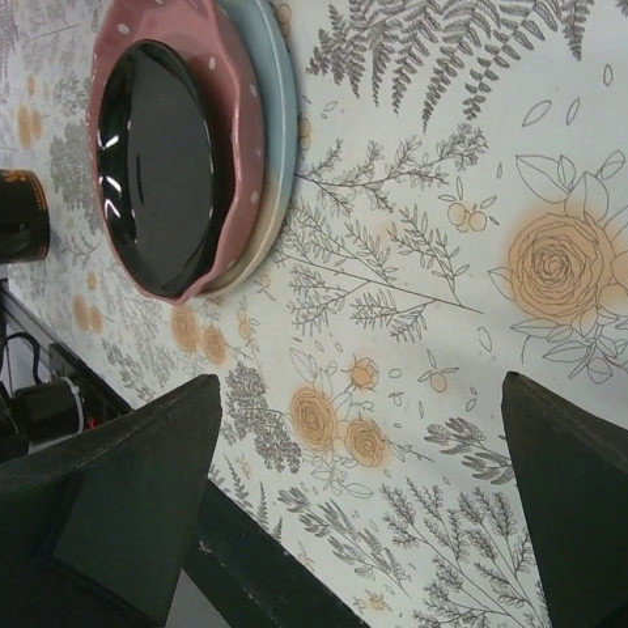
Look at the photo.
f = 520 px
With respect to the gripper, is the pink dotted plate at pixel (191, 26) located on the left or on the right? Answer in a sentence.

The lateral correction needed for the pink dotted plate at pixel (191, 26) is to the left.

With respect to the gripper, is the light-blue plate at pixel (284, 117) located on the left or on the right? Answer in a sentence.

The lateral correction needed for the light-blue plate at pixel (284, 117) is to the left.

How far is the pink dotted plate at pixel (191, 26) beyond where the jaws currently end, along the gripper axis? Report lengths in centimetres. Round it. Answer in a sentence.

Along the gripper's pointing direction, the pink dotted plate at pixel (191, 26) lies ahead of the fingertips by 23 centimetres.

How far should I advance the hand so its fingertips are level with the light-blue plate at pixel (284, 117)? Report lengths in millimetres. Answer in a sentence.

Projected onto the approach axis, the distance from the fingertips to the light-blue plate at pixel (284, 117) comes to 165 millimetres.

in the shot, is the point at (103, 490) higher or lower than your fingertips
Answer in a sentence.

In the shot, the point at (103, 490) appears lower than the fingertips.

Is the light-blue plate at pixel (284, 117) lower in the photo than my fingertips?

No.

